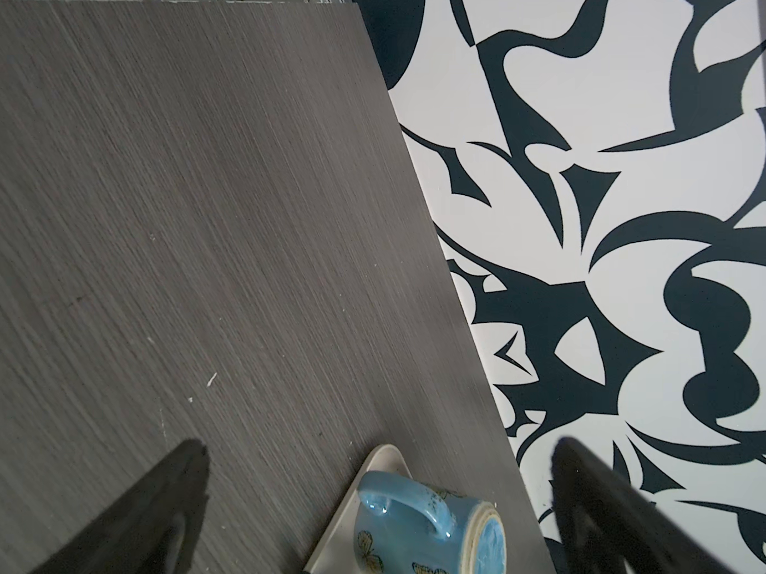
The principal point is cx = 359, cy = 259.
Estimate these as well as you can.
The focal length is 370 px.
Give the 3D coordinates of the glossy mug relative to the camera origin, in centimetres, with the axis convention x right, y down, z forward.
4.5, 22.4, 30.9
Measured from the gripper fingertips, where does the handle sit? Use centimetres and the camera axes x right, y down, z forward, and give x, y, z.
0.6, 14.1, 22.5
